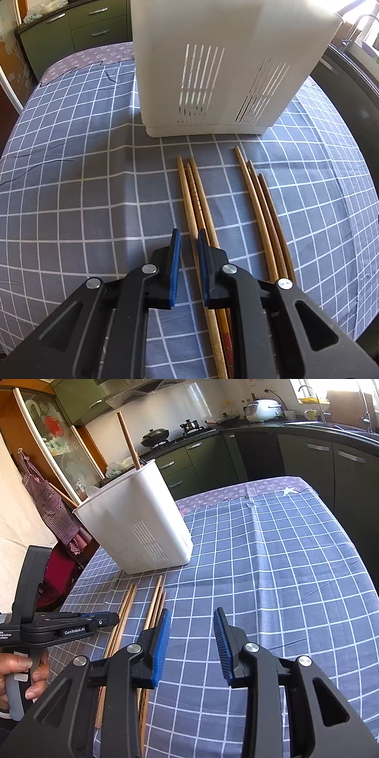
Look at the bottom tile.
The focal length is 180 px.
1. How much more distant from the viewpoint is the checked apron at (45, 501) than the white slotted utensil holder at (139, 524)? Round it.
Something like 0.68 meters.
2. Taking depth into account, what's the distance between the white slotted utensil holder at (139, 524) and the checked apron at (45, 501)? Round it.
Roughly 1.26 meters.
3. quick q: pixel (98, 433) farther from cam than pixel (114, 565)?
Yes.
